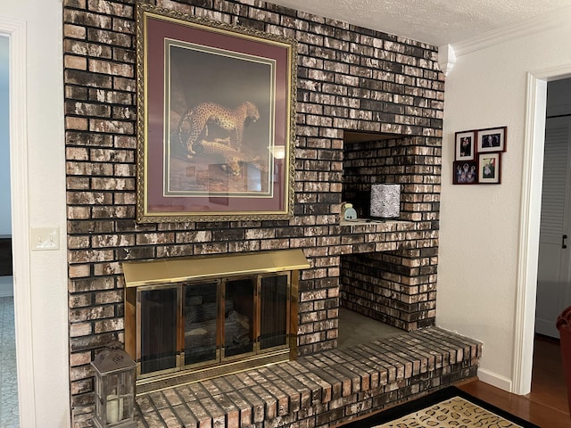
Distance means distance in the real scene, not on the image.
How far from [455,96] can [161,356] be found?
2.76m

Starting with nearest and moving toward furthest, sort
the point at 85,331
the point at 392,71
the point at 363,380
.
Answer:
the point at 85,331 < the point at 363,380 < the point at 392,71

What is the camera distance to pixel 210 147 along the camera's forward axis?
2393 mm

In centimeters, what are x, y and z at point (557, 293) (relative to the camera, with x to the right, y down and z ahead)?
(254, 75, 402)

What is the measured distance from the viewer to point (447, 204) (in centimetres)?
337

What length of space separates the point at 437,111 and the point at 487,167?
608 millimetres

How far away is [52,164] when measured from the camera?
212 centimetres

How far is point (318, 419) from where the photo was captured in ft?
8.14

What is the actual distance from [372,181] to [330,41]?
1329mm

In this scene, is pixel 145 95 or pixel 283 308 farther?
pixel 283 308

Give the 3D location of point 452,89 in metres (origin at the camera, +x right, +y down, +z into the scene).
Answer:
(1.29, -0.96, 3.31)

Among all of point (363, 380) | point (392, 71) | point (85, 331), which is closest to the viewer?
point (85, 331)

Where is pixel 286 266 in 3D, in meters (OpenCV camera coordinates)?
(0.01, 0.32, 2.64)

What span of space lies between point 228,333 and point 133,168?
3.59 feet

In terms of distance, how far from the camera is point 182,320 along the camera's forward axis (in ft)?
7.81

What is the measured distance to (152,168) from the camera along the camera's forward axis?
2.23m

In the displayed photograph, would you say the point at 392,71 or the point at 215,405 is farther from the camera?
the point at 392,71

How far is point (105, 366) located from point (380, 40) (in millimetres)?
2645

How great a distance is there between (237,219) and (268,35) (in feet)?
3.61

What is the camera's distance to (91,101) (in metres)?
2.10

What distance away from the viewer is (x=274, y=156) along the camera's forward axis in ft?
8.55

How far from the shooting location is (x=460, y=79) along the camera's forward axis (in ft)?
10.7

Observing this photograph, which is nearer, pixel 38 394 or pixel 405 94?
pixel 38 394
